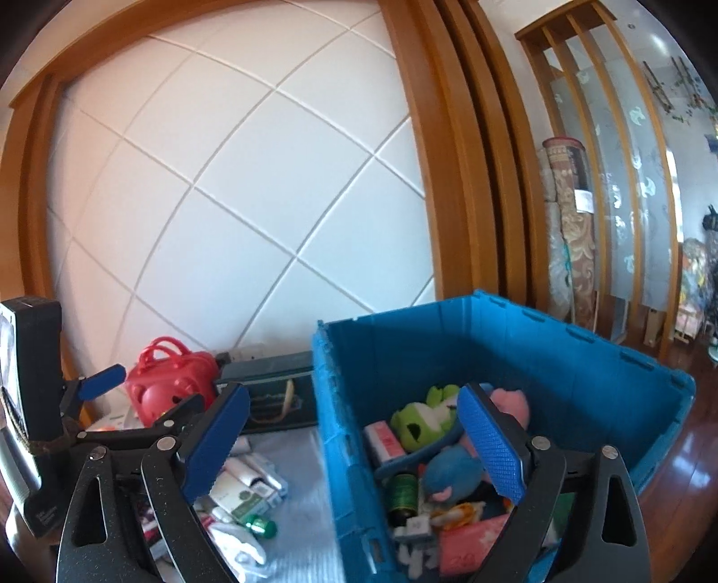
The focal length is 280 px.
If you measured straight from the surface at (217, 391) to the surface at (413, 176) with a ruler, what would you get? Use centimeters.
Approx. 89.3 cm

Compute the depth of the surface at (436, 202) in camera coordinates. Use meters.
Approx. 0.775 m

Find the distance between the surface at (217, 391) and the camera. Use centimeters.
Approx. 63.8 cm

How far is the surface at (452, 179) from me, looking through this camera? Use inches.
Approx. 30.2 in

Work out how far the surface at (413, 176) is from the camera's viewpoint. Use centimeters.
Approx. 85.3 cm

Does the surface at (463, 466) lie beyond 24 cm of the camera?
Yes

